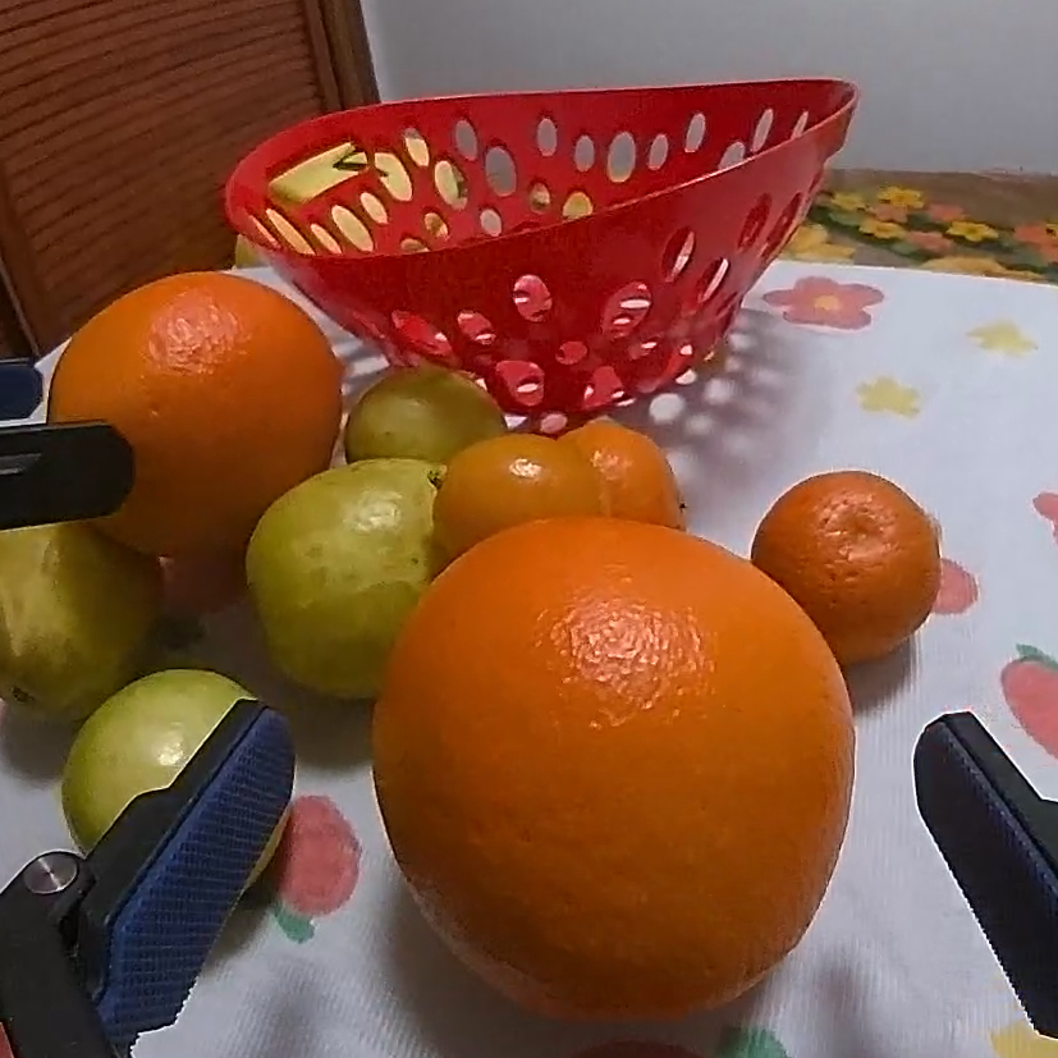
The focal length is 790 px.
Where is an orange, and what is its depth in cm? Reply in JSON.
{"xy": [613, 727], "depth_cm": 9.6}
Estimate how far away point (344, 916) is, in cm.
14.7
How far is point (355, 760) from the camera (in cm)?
18.2
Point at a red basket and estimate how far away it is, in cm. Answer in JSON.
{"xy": [557, 248], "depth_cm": 20.4}
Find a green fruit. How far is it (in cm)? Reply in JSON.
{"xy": [343, 554], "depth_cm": 16.6}
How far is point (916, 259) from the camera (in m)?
1.070
